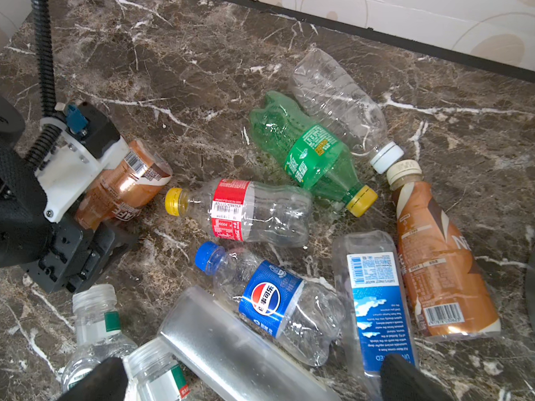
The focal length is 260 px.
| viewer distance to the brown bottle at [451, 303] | 21 centimeters. |
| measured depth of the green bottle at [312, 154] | 27 centimeters. |
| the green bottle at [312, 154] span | 15 centimeters. |
